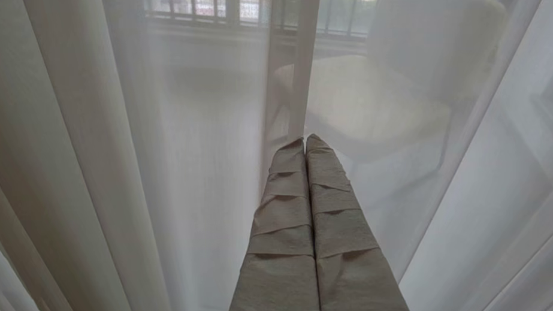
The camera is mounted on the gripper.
Measured from the camera, the farther of pixel (74, 55) and pixel (393, 170) is pixel (393, 170).
Measured from the camera, the cushioned chair seen at (414, 71) is three hundred fifty-five millimetres away.
Between pixel (377, 143) and pixel (71, 74), the one that comes first in depth is pixel (71, 74).
In the real scene, pixel (130, 116) and the cushioned chair seen at (414, 71) are separated by two hundred seventy-eight millimetres, point to point.
